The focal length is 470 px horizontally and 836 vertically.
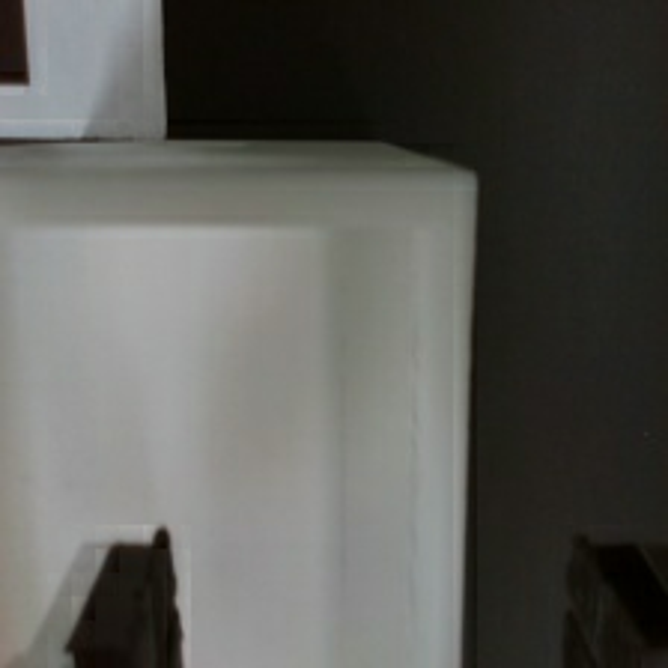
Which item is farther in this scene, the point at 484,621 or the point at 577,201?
the point at 484,621

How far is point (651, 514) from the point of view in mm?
206

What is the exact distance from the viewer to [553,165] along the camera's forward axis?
18.6cm

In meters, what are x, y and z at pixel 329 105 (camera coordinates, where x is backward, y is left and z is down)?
(-0.179, 0.004, -0.048)

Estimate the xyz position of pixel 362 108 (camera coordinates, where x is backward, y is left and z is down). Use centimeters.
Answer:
(-18.0, -0.9, -4.7)

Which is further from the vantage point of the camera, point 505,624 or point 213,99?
point 505,624

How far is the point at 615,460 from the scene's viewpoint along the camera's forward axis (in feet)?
0.664

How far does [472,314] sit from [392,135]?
52 mm

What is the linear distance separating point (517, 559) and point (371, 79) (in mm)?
131

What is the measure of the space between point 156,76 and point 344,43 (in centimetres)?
7.0

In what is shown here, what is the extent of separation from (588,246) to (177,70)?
0.541 feet

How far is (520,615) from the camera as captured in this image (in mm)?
210

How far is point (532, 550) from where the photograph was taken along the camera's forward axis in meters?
0.206

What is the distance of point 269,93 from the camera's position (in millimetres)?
178

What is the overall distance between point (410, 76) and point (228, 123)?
0.070 m

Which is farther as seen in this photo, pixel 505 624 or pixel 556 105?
pixel 505 624

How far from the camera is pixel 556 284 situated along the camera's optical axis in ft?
0.629

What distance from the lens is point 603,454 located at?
0.662 ft

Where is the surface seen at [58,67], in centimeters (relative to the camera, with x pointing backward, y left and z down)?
(-17.3, 10.3, -5.4)

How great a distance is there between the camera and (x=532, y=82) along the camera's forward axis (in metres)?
0.181

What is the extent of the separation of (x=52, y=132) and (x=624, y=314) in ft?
0.749
